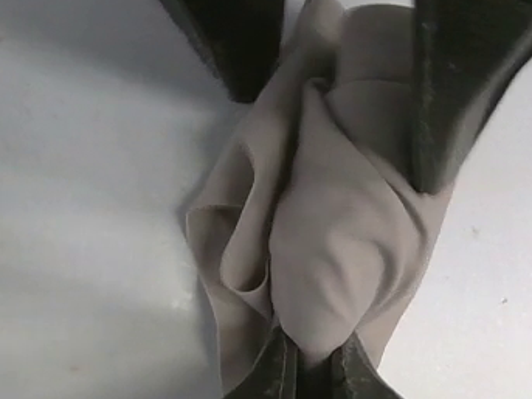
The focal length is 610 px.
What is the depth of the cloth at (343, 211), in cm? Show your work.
Real size: about 5.2 cm
Edges: (225, 150), (428, 256)
Size in the image = sqrt((428 - 225)^2 + (256 - 150)^2) = 229 px
Distance = focal length * real size / size in the image = 610 * 5.2 / 229 = 13.9 cm
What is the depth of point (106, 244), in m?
0.137
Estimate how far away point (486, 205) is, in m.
0.189
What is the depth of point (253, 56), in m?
0.137
